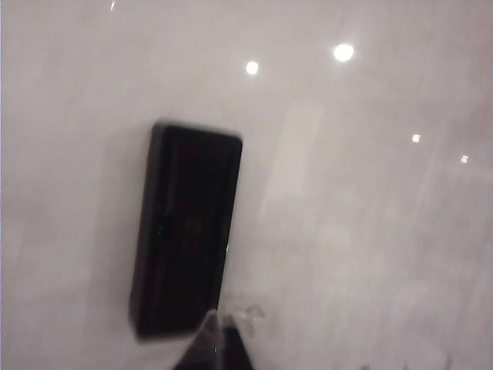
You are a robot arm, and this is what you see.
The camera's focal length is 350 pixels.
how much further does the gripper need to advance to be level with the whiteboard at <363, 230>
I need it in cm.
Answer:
17.8 centimetres
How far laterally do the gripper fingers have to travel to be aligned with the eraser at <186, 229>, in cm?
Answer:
3.3 centimetres to the left
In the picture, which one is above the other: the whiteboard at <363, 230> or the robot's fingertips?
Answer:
The whiteboard at <363, 230>
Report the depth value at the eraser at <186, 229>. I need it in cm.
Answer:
21.5 centimetres
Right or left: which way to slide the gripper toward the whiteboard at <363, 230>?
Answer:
Right
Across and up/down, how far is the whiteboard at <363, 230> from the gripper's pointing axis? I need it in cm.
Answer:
10.1 centimetres to the right, 9.9 centimetres down
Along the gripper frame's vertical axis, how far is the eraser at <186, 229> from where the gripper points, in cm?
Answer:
4.8 centimetres down
